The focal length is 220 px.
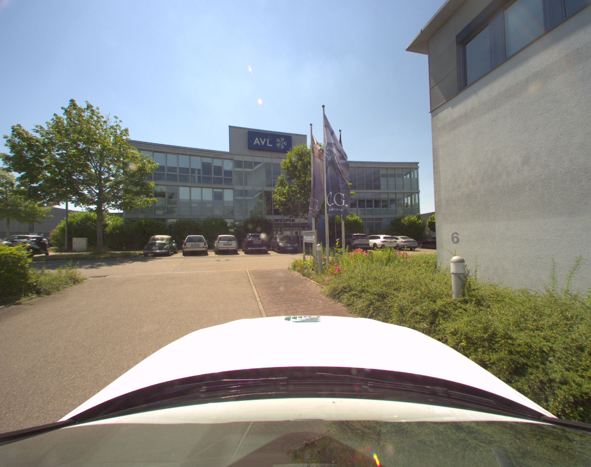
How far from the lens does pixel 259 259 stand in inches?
557

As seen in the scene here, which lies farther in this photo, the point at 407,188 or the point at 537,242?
the point at 407,188

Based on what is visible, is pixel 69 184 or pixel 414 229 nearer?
pixel 69 184

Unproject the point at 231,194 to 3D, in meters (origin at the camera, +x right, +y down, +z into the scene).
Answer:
(-8.31, -4.48, 26.93)

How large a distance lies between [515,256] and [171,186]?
91.2ft

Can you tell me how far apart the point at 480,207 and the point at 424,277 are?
4.79 m

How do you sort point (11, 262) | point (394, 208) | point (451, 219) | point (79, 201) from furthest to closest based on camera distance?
point (394, 208)
point (79, 201)
point (451, 219)
point (11, 262)

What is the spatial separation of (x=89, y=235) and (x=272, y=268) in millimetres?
17754

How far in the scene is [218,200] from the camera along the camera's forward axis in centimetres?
3171

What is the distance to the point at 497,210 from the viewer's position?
6479 mm

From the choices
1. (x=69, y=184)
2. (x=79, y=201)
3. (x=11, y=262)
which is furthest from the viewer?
(x=79, y=201)

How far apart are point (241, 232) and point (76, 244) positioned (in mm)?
12926

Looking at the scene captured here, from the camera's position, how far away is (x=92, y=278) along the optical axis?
308 inches

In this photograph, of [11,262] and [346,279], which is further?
[11,262]

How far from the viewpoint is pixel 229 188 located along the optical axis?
26.6m

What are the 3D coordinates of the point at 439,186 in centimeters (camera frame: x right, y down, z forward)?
(528, -168, 833)

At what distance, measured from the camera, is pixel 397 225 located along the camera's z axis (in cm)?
2831

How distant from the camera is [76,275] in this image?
715cm

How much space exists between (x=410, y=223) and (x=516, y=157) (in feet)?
76.1

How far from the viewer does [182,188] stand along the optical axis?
81.8 feet

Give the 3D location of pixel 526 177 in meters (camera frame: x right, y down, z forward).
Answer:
(5.92, -1.41, 5.78)

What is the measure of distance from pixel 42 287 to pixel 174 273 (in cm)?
352

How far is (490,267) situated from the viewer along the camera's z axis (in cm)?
671
